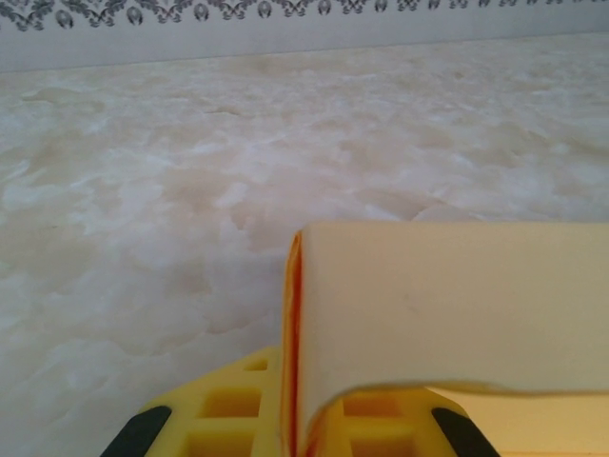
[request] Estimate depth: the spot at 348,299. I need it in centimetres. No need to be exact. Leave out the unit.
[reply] 6
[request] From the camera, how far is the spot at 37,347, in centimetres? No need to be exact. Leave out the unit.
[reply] 16
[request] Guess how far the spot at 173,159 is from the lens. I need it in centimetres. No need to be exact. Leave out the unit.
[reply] 25
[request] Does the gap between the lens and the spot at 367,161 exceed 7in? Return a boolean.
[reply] true
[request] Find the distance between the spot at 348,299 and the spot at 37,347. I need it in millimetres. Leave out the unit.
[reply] 155
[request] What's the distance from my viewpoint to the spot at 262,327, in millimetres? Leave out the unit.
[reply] 166
